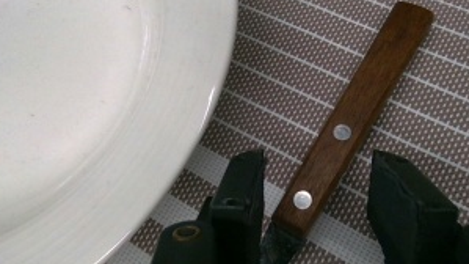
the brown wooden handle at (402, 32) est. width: 14 millimeters
